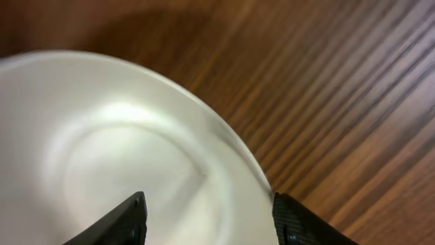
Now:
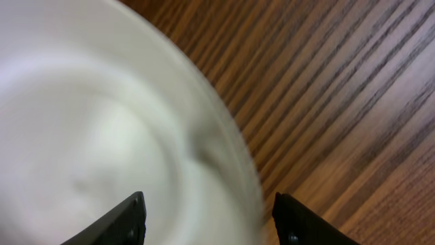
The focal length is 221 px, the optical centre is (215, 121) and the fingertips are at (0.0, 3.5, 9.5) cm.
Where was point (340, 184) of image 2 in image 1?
[352, 186]
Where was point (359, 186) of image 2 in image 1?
[371, 189]
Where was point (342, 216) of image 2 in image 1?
[354, 214]
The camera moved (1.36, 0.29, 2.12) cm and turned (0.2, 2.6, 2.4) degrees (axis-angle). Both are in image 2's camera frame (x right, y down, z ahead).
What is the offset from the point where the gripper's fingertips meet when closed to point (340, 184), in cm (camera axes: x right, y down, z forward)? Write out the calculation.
Match in image 1: (352, 186)
Lens distortion: small
With the camera's turn undone = (352, 186) rotated by (-0.2, -2.6, -2.4) degrees = (341, 180)
Shift in y = 180 - 184 = -4 px, too small to triangulate
Estimated depth ~ 12.3 cm
Right of the camera = (x - centre x) * depth / focal length = (340 - 215) * 12.3 / 221 = 7.0 cm
Down from the camera = (y - centre y) * depth / focal length = (184 - 121) * 12.3 / 221 = 3.5 cm
Offset = (right, down, depth) - fingertips = (7.0, 3.5, 12.3) - (0.0, 3.5, 9.5) = (7.0, 0.0, 2.8) cm
Between the fingers? no
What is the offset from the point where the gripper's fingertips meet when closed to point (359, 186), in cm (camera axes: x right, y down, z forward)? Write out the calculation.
Match in image 1: (371, 189)
Lens distortion: small
With the camera's turn undone = (371, 189) rotated by (-0.2, -2.6, -2.4) degrees = (359, 182)
Shift in y = 182 - 186 = -4 px, too small to triangulate
Estimated depth ~ 12.3 cm
Right of the camera = (x - centre x) * depth / focal length = (359 - 215) * 12.3 / 221 = 8.0 cm
Down from the camera = (y - centre y) * depth / focal length = (186 - 121) * 12.3 / 221 = 3.6 cm
Offset = (right, down, depth) - fingertips = (8.0, 3.6, 12.3) - (0.0, 3.5, 9.5) = (8.0, 0.1, 2.8) cm
Between the fingers? no
